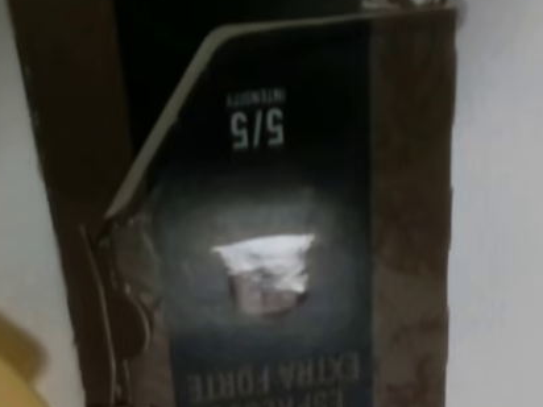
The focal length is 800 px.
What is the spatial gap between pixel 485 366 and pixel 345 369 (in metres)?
0.07

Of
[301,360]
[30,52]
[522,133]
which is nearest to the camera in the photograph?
[30,52]

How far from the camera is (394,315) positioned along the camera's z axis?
0.458 ft

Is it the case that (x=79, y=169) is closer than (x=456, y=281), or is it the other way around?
(x=79, y=169)

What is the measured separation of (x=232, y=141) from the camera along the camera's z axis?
12.2 cm

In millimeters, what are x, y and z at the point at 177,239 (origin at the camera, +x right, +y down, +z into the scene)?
(-15, 6, 128)

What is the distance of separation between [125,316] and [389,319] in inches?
1.77

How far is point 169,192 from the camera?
0.410ft

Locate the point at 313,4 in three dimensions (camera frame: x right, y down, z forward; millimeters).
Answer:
(6, -29, 115)

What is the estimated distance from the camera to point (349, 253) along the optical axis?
13.3 centimetres

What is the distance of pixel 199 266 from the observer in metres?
0.13

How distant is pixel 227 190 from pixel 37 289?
0.07m

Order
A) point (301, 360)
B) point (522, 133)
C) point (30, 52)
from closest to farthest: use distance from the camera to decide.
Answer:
1. point (30, 52)
2. point (301, 360)
3. point (522, 133)

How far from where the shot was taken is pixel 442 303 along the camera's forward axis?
14.0cm

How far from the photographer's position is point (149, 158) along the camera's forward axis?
0.12m

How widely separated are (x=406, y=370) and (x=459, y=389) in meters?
0.06

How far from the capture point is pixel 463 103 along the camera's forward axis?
170mm

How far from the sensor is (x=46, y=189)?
12.7cm

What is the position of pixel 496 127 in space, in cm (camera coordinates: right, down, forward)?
(4.8, -1.6, 17.3)

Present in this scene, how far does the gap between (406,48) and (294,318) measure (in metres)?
0.05

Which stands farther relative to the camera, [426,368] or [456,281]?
[456,281]

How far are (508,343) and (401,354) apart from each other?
62 millimetres
